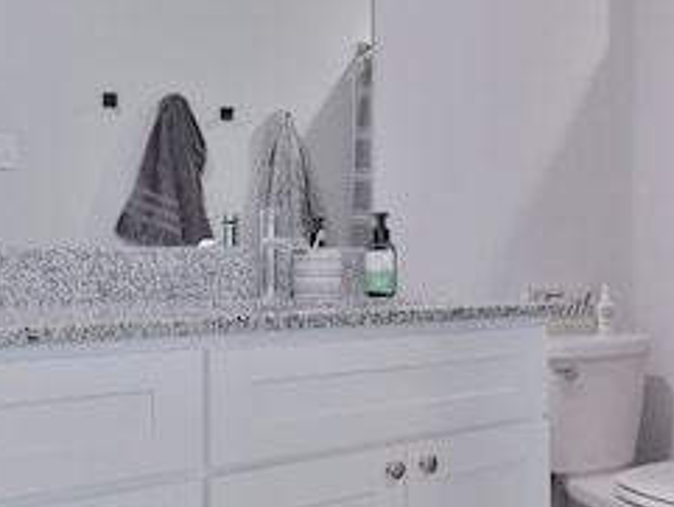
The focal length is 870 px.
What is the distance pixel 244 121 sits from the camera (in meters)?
1.85

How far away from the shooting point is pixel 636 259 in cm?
250

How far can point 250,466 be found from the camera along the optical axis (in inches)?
49.0

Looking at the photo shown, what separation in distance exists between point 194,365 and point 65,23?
796mm

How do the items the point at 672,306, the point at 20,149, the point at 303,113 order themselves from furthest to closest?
the point at 672,306
the point at 303,113
the point at 20,149

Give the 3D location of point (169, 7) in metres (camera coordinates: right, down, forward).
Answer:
(-0.33, -0.49, 1.77)

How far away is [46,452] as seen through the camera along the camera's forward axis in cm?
110

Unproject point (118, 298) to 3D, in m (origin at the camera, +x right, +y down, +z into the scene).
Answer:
(-0.40, 0.08, 1.67)

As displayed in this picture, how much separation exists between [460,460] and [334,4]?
104 cm

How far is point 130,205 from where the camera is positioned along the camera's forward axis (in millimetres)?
1707

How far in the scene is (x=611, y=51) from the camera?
96.4 inches

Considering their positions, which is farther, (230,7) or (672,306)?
(672,306)

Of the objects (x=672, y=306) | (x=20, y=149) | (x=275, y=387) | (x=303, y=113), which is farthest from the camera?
(x=672, y=306)

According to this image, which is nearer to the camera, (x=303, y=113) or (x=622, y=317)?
(x=303, y=113)

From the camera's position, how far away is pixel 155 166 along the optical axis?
1.74 metres

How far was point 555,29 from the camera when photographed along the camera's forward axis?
7.58 feet

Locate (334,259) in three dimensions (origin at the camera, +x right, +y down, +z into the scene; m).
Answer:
(0.00, 0.01, 1.80)

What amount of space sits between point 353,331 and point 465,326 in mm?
233

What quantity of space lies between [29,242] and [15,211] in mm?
59

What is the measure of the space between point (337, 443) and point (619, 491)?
3.16ft

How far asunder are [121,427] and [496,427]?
0.67 m

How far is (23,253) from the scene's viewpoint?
160 centimetres

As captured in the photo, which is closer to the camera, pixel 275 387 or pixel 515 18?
pixel 275 387
